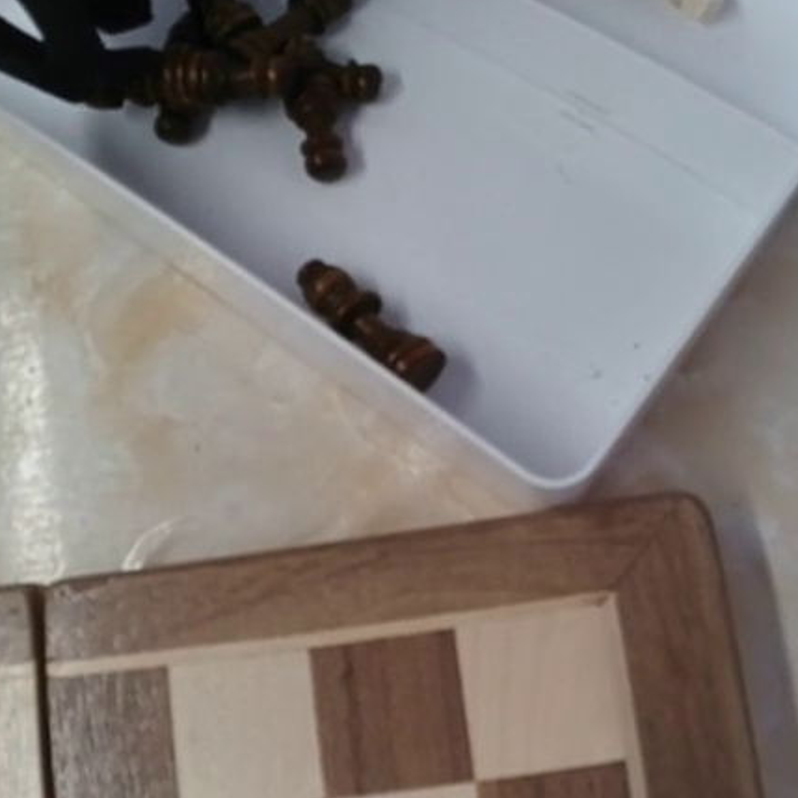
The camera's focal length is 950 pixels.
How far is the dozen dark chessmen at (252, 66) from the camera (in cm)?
25.8
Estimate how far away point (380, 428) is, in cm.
22.9
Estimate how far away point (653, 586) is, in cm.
18.8
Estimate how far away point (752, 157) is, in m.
0.237
